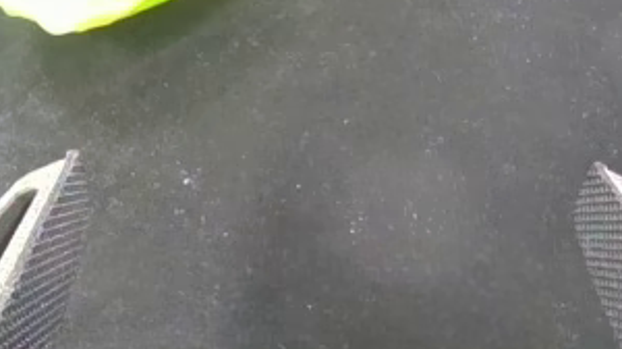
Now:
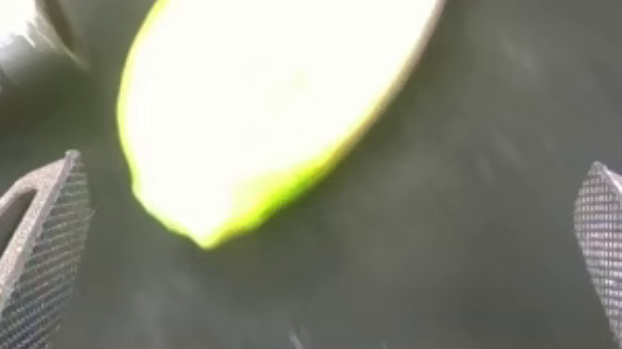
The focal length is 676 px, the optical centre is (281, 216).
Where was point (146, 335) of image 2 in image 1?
out of view
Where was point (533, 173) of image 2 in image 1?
out of view
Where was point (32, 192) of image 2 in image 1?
on the gripper
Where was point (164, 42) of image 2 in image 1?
out of view
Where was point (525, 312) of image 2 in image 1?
[453, 131]
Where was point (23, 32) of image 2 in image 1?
out of view
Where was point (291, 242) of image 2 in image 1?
[173, 57]
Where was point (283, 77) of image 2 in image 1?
out of view
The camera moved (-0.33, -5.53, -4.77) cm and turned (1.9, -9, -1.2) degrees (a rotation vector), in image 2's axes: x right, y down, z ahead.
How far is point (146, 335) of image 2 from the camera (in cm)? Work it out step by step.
Match in image 1: out of view, so can't triangulate
Estimated depth ≈ 26.3 cm
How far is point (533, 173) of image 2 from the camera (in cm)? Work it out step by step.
Match in image 1: out of view, so can't triangulate
Estimated depth ≈ 27.5 cm
